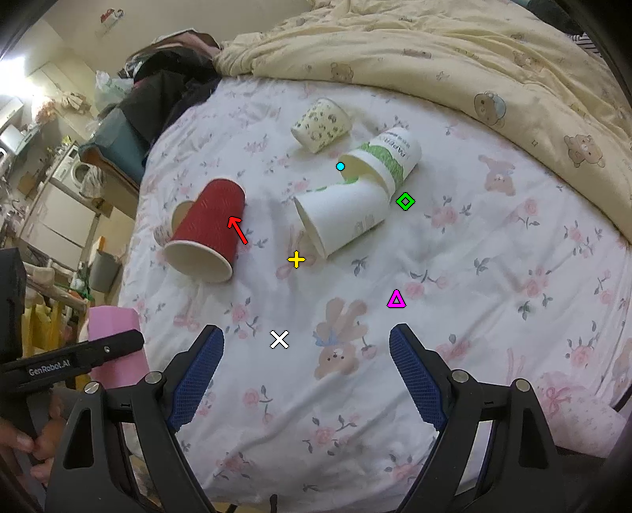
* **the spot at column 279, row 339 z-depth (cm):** 24.0
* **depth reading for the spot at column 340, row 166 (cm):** 26.2
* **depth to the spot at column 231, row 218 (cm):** 28.5
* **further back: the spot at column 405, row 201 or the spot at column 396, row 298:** spot at column 405, row 201
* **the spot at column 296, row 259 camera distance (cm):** 27.3
